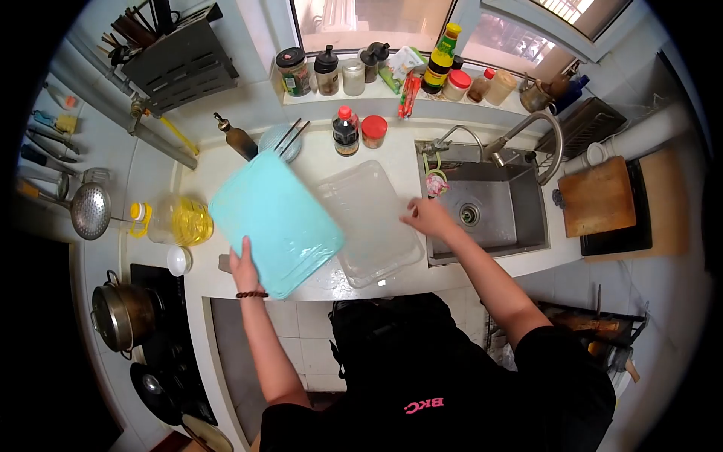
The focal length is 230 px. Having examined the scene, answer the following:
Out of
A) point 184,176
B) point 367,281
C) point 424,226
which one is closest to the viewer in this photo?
point 424,226

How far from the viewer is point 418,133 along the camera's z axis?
0.783 metres

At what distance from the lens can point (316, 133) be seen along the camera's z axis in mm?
782

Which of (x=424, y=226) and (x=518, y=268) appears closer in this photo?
(x=424, y=226)

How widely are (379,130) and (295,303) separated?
118.3cm

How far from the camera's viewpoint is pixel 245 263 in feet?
1.402

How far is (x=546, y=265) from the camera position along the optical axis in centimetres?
75.9

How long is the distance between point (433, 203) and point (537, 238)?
845 mm

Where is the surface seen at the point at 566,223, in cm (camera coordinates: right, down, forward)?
(91.9, 1.2, 77.1)

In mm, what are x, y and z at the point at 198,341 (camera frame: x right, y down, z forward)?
(-677, 482, 647)

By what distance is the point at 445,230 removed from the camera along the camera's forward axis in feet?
1.555

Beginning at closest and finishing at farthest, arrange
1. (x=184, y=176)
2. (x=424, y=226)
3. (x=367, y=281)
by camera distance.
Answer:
1. (x=424, y=226)
2. (x=367, y=281)
3. (x=184, y=176)

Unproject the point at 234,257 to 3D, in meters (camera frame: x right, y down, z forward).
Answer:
(-0.286, 0.079, 0.437)

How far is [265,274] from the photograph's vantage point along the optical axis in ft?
1.483

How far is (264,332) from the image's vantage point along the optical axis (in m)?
0.389

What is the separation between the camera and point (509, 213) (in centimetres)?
98.9

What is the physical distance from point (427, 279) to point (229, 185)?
633 mm

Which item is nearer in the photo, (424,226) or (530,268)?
(424,226)

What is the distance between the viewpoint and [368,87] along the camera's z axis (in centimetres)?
64.9

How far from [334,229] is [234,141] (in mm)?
428

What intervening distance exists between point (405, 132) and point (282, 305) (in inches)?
50.81

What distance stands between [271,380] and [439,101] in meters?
0.870

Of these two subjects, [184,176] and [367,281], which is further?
[184,176]
